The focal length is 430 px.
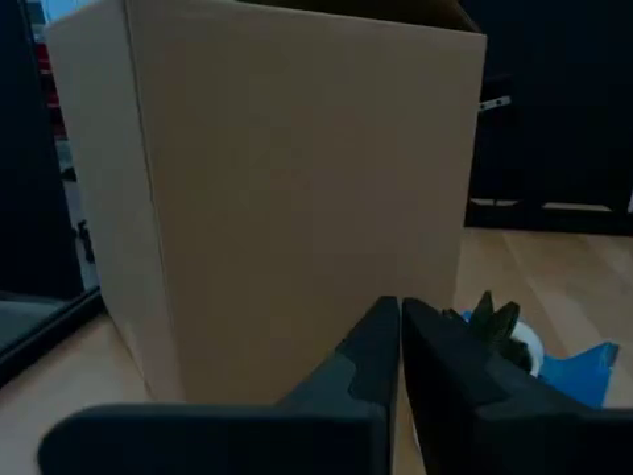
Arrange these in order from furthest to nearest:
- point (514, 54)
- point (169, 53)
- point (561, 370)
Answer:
point (514, 54), point (561, 370), point (169, 53)

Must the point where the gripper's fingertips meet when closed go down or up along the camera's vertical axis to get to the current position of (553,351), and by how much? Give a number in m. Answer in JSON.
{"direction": "down", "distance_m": 0.088}

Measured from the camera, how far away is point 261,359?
0.902ft

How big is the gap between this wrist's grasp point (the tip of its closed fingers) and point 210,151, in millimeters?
148

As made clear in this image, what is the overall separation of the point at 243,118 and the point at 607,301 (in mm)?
467

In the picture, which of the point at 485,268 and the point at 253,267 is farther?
the point at 485,268

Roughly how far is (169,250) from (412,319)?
0.550 ft

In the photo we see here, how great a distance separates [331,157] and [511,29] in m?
0.609

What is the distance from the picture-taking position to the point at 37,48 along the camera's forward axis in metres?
1.567

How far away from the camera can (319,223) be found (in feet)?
0.875

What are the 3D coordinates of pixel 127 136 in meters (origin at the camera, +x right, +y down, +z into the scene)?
(-0.093, -0.050, 0.222)

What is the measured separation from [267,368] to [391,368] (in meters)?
0.225

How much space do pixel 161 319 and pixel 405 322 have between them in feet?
0.647

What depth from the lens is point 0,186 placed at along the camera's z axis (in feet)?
5.902

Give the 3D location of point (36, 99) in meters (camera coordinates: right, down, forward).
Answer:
(-0.989, -0.489, 1.611)

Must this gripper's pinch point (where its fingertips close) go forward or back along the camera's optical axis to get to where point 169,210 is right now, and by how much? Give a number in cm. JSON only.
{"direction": "forward", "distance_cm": 11.2}

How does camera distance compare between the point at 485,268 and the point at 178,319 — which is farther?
the point at 485,268

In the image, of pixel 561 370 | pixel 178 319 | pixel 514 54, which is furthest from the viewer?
pixel 514 54

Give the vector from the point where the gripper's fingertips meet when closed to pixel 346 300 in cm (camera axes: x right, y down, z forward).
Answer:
(0.0, 2.4, 19.0)

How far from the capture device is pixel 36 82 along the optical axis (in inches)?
62.56

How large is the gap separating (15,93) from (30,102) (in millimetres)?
66

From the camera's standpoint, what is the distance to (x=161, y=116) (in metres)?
0.204

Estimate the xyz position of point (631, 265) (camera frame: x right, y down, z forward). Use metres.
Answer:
(0.441, 0.040, 0.555)

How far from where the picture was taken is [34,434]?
1.042 ft

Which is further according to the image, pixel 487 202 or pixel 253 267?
pixel 487 202

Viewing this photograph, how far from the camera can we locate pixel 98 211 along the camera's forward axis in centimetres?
34.7

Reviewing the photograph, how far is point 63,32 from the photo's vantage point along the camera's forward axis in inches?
11.20
